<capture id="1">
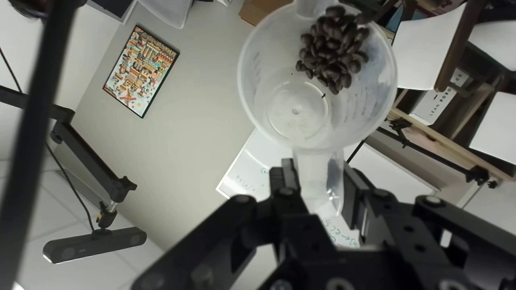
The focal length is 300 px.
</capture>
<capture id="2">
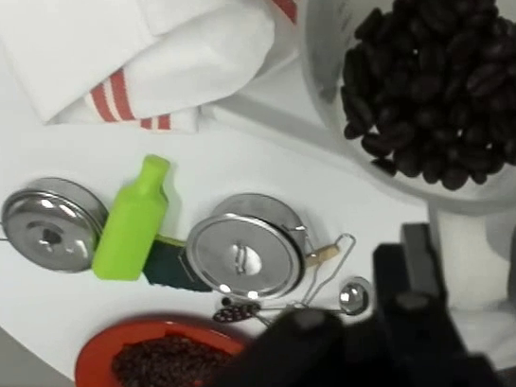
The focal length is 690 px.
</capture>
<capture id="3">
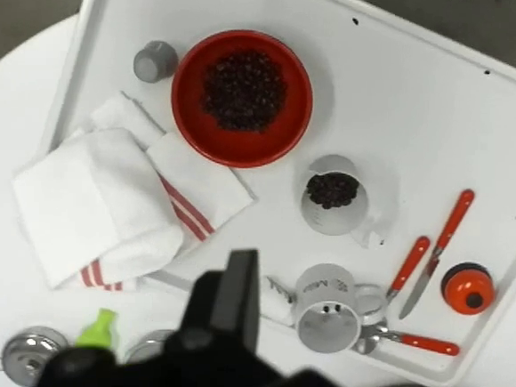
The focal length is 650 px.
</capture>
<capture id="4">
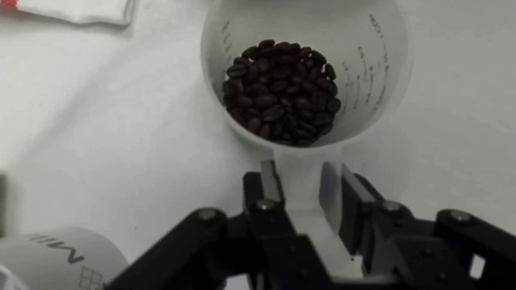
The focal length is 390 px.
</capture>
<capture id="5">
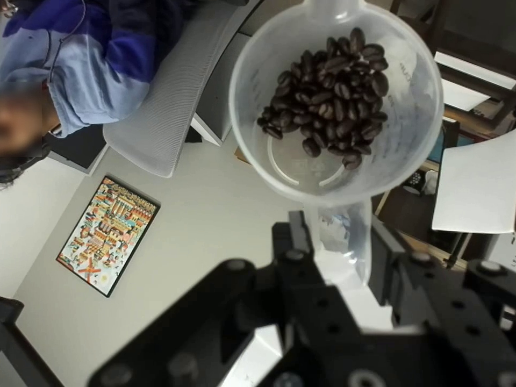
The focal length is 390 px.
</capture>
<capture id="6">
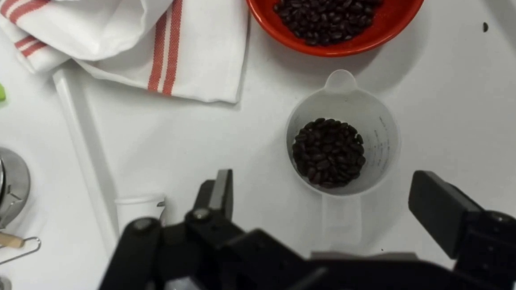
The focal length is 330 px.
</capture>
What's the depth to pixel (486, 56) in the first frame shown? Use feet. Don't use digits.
Four feet
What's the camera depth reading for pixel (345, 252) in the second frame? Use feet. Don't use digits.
Two feet
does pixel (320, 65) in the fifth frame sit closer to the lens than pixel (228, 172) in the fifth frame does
Yep
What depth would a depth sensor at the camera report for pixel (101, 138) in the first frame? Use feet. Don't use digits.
Eleven feet
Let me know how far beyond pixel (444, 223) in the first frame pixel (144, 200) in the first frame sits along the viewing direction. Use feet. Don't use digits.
Ten feet
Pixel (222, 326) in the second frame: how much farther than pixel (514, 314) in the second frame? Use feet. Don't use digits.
Two feet
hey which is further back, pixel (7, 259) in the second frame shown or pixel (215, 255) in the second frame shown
Pixel (7, 259) in the second frame shown
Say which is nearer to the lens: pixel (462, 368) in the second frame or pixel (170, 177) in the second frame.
Pixel (462, 368) in the second frame
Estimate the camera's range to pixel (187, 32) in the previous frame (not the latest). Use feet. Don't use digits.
Three feet
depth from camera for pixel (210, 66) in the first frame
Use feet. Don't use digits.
Nine feet
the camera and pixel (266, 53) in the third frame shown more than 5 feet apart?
Nope
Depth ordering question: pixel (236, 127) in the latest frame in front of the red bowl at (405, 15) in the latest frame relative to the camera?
Nope
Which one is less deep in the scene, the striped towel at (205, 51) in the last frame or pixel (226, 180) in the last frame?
Pixel (226, 180) in the last frame
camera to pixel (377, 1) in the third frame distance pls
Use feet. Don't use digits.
Five feet
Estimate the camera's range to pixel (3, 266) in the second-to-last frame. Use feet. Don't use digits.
Ten feet
